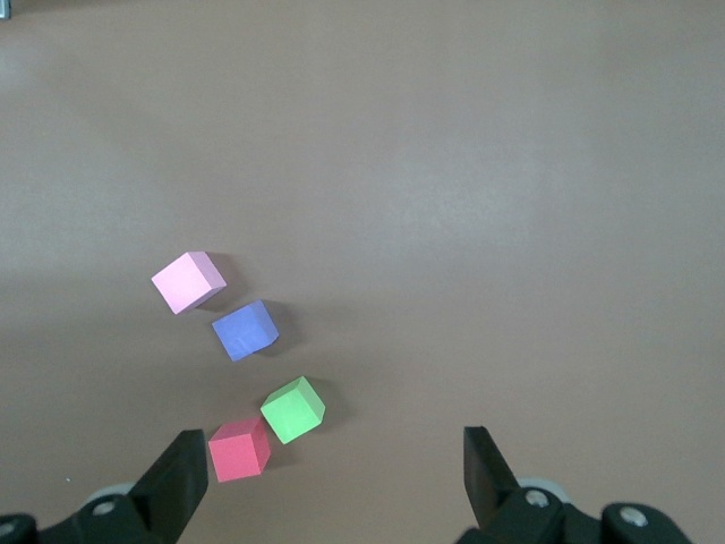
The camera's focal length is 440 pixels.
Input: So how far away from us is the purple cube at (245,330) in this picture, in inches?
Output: 22.9 inches or so.
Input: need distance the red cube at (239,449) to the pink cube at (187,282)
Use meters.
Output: I get 0.235 meters.
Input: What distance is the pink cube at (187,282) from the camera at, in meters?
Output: Looks like 0.576 meters.
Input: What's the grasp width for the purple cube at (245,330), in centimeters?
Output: It's about 7.1 centimeters across.
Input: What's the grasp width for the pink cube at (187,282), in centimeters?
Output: Maybe 8.1 centimeters.
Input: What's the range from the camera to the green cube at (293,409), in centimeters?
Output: Roughly 58.5 centimeters from the viewpoint.
